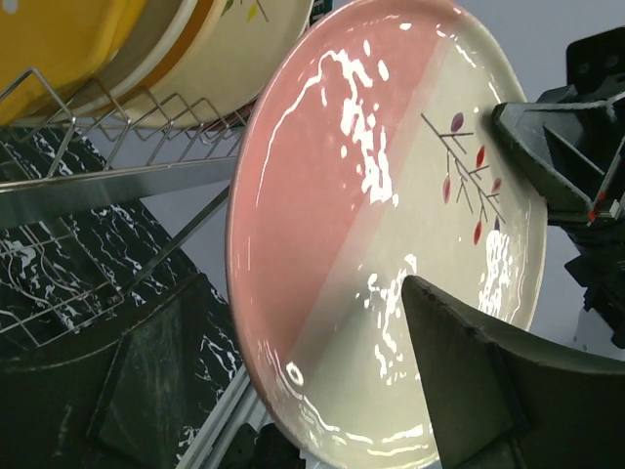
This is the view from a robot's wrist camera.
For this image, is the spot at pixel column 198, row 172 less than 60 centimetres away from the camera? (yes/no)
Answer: Yes.
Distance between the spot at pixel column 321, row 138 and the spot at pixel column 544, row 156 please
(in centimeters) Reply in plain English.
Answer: The 3D distance between the spot at pixel column 321, row 138 and the spot at pixel column 544, row 156 comes to 14.8 centimetres.
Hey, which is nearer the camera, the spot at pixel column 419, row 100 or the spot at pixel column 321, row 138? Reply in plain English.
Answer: Of the spot at pixel column 321, row 138 and the spot at pixel column 419, row 100, the one nearer the lens is the spot at pixel column 321, row 138.
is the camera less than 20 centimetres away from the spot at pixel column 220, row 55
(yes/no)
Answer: No.
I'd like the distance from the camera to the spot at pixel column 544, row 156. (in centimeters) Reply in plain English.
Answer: From the viewpoint of this photo, the spot at pixel column 544, row 156 is 20.6 centimetres away.
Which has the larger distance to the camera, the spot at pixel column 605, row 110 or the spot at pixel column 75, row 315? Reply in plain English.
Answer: From the camera's viewpoint, the farther of the spot at pixel column 605, row 110 and the spot at pixel column 75, row 315 is the spot at pixel column 75, row 315.
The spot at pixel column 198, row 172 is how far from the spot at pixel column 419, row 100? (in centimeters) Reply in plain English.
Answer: Straight-line distance, the spot at pixel column 419, row 100 to the spot at pixel column 198, row 172: 15.9 centimetres.
